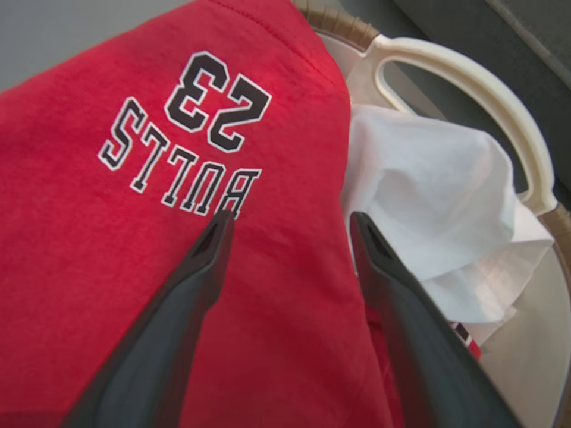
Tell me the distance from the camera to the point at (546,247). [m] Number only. 0.136
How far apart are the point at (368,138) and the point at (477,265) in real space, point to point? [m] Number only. 0.081
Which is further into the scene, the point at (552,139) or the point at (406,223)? point at (552,139)
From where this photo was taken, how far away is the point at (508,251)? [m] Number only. 0.141
